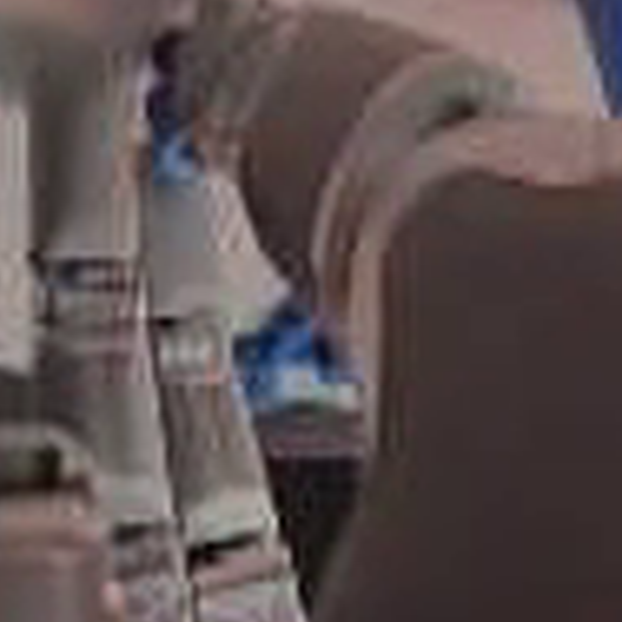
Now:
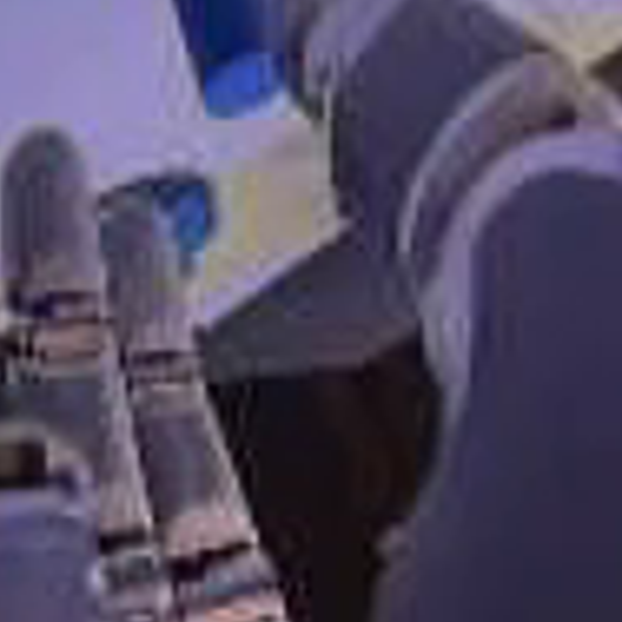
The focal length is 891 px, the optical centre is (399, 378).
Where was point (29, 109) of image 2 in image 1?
hidden
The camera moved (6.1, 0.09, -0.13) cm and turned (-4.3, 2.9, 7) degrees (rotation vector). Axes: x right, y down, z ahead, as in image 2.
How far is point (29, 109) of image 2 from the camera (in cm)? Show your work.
Same point in image 1: hidden, so can't triangulate
Estimated depth ≈ 20.9 cm
